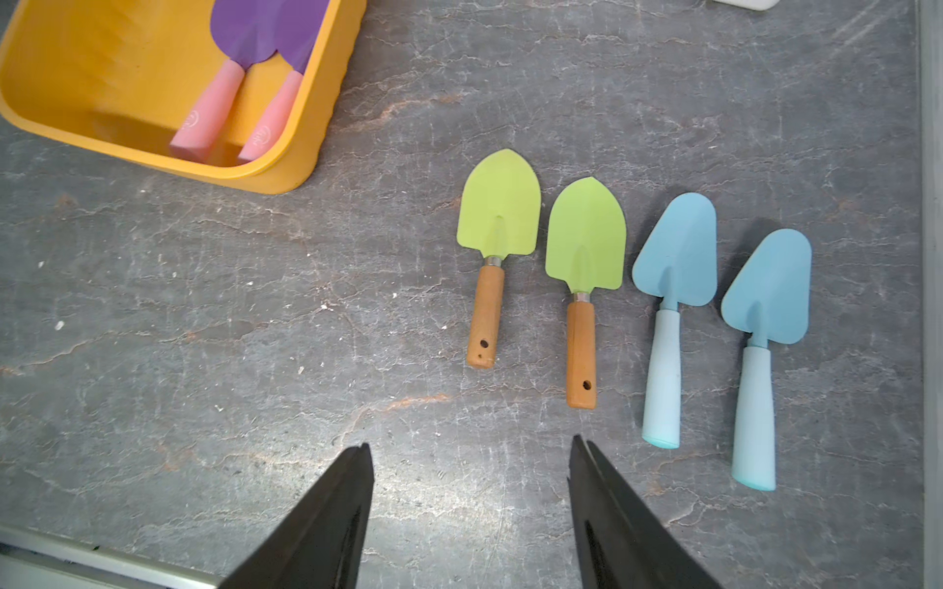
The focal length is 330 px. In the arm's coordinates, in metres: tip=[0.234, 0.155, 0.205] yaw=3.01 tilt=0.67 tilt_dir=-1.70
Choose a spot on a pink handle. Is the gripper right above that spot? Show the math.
Pink handle: at (191, 144)
Spot straight below the gripper: (465, 398)
Error right in the picture ≈ -0.236 m
Error up in the picture ≈ 0.196 m
Picture right, in the arm's axes = (cos(yaw), sin(yaw)) = (cos(3.01), sin(3.01)) = (-0.991, 0.131)
Picture up, in the arm's axes = (-sin(yaw), cos(yaw)) = (-0.131, -0.991)
Move = error right × picture right + error up × picture up = -0.236 × (-0.991, 0.131) + 0.196 × (-0.131, -0.991) = (0.208, -0.225) m
Target = tip + move = (0.234, 0.155) + (0.208, -0.225) = (0.442, -0.070) m
Length of the move = √(0.208² + (-0.225)²) = 0.306 m
Lined up (within 0.02 m)? 0.306 ≥ 0.02, so no
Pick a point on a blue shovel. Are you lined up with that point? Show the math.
Blue shovel: at (764, 307)
Spot straight below the gripper: (465, 398)
Error right in the picture ≈ 0.260 m
Error up in the picture ≈ 0.075 m
Picture right, in the arm's axes = (cos(yaw), sin(yaw)) = (cos(3.01), sin(3.01)) = (-0.991, 0.131)
Picture up, in the arm's axes = (-sin(yaw), cos(yaw)) = (-0.131, -0.991)
Move = error right × picture right + error up × picture up = 0.260 × (-0.991, 0.131) + 0.075 × (-0.131, -0.991) = (-0.267, -0.040) m
Target = tip + move = (0.234, 0.155) + (-0.267, -0.040) = (-0.033, 0.115) m
Length of the move = √((-0.267)² + (-0.040)²) = 0.270 m
Lined up (within 0.02 m)? 0.270 ≥ 0.02, so no
